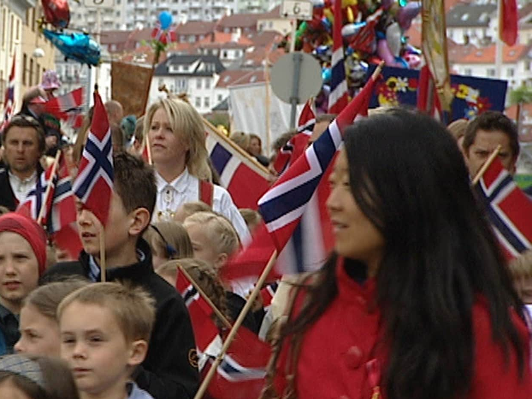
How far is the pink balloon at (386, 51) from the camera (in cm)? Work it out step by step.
Edges: (379, 39), (392, 66)
Physical span ≈ 26.7 cm
Apparent span = √((392 - 379)² + (66 - 39)²) = 30 px
Focal length ≈ 1790 px
Distance = focal length · physical span / apparent span = 1790 · 26.7 / 30 = 1593.1 cm
